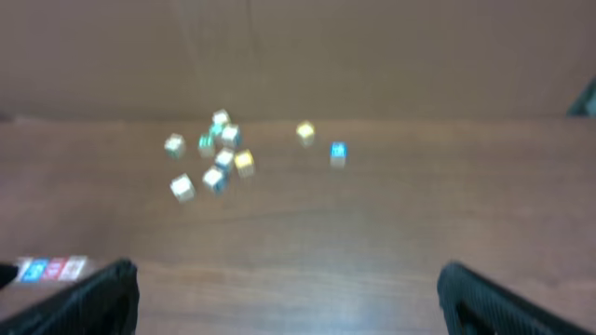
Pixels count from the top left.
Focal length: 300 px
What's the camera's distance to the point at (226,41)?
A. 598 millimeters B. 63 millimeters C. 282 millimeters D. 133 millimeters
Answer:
A
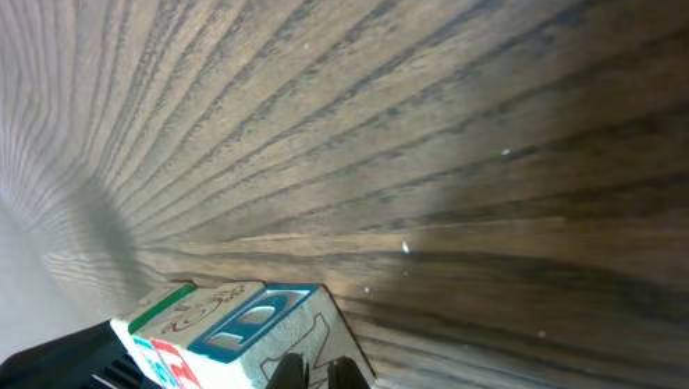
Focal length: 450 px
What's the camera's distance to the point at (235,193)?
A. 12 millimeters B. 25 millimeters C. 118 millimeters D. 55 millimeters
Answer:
C
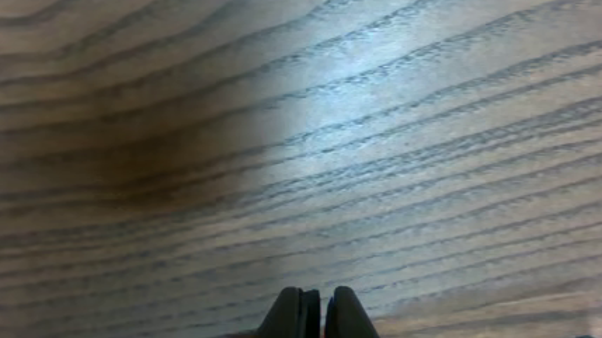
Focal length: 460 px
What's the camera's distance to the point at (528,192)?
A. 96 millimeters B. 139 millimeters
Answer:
B
